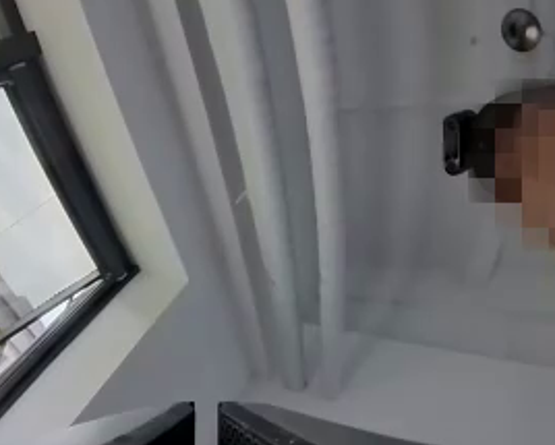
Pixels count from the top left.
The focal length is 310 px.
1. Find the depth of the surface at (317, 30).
Its depth is about 64.3 centimetres.
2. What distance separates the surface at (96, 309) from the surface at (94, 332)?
Just about 10.1 centimetres.
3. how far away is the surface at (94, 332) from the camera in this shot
85.9 centimetres, roughly.
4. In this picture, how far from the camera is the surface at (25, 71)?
62.5 centimetres from the camera.
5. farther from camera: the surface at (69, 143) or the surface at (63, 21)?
The surface at (69, 143).
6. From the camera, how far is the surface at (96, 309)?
93.5 centimetres or so.
